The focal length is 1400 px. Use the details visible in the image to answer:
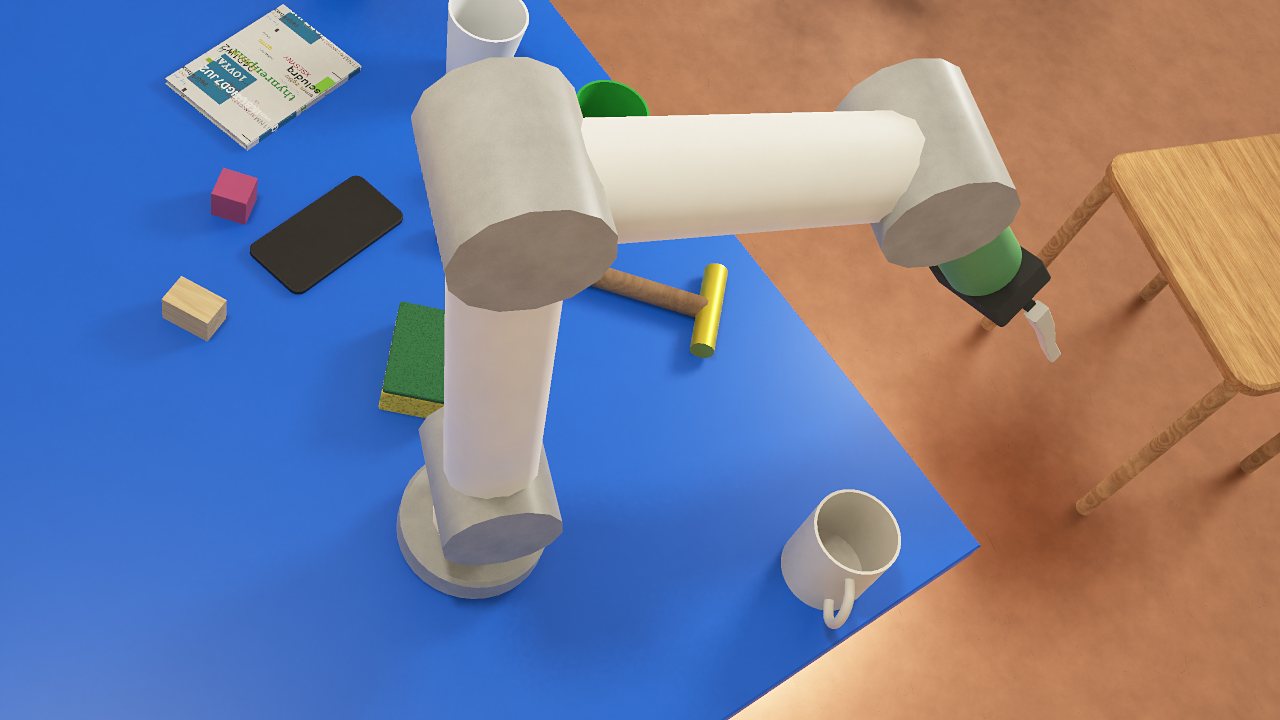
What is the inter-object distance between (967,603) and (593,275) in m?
1.545

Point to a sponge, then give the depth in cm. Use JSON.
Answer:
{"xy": [415, 362], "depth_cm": 136.3}

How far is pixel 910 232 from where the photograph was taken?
1.025 meters

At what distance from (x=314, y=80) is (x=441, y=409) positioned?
517 mm

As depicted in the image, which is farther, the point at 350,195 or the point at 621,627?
the point at 350,195

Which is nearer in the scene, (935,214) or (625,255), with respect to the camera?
(935,214)

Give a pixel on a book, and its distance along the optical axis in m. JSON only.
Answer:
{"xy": [263, 76], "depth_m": 1.536}

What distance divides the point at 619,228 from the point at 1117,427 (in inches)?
73.51

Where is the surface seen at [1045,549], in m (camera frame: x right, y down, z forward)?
(0.679, 0.317, 2.339)

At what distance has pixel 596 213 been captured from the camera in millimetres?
819

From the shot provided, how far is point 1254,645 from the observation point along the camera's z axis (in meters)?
2.349

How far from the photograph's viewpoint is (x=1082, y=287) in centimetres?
267.8

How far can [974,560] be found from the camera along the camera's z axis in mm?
2290

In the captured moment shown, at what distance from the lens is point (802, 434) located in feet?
4.883

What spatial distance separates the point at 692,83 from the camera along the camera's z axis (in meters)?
2.688

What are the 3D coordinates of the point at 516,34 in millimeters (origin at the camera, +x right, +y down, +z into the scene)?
(-139, -366, 1572)

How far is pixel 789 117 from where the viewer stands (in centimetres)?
96.4

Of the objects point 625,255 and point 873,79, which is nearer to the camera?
point 873,79

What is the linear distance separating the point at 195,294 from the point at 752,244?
1337 mm
